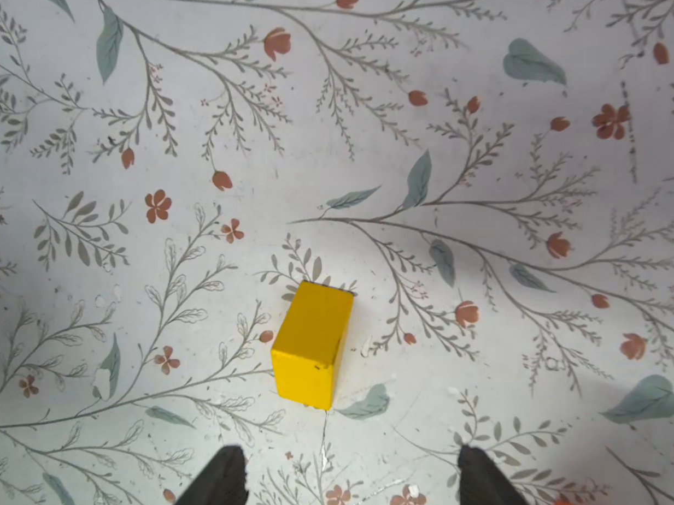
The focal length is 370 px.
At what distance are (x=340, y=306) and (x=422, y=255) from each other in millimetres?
48

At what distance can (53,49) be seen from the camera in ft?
0.728

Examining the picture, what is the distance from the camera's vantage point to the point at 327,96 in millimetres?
195

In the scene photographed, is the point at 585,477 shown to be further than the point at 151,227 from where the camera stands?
No

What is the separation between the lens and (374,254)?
0.188 m

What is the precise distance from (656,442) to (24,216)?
352mm

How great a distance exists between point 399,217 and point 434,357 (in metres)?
0.069

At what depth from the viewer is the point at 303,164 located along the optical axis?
19.6 centimetres

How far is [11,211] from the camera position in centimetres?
22.3

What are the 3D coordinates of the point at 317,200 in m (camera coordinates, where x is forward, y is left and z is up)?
(0.194, 0.010, 0.025)

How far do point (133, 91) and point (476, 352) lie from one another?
0.228m

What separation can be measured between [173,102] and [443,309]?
180mm

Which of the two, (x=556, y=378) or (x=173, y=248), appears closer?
(x=556, y=378)

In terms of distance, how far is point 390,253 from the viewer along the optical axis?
187 millimetres

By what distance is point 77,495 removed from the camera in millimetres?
211

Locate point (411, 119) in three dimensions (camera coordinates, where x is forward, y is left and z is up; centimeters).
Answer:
(18.7, -3.9, 6.3)

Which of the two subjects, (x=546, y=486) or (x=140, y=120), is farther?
(x=140, y=120)

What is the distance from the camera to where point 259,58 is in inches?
7.93

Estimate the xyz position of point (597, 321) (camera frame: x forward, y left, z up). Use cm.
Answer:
(17.0, -12.5, -3.1)

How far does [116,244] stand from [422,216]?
170 mm

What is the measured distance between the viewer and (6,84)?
0.226 meters
